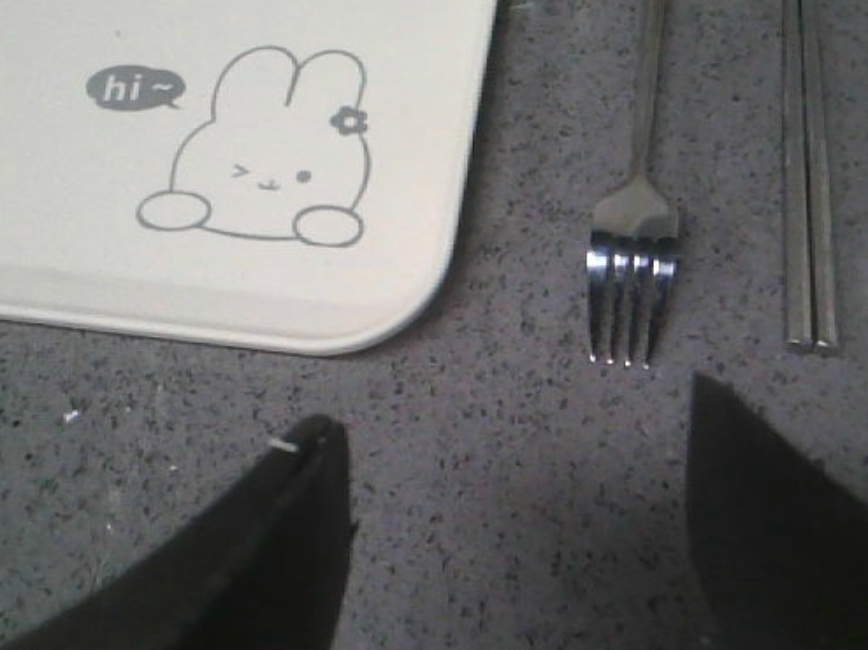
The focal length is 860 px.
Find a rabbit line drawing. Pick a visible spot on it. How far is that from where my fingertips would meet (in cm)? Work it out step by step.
Where the fingertips would meet: at (528, 471), depth ~ 11.7 cm
Rabbit line drawing: at (274, 167), depth ~ 26.5 cm
Ahead = object depth - fingertip depth = 26.5 - 11.7 = 14.8 cm
Right of the fingertips ~ -7.4 cm
Down from the fingertips ~ -5.2 cm
Straight-line distance = sqrt(ahead**2 + right**2 + down**2) = sqrt(14.8**2 + (-7.4)**2 + (-5.2)**2) = 17.3 cm
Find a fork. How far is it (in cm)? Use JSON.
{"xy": [635, 232], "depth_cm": 24.1}
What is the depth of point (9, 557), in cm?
21.7
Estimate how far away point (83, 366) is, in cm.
23.9
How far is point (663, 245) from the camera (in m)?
0.236
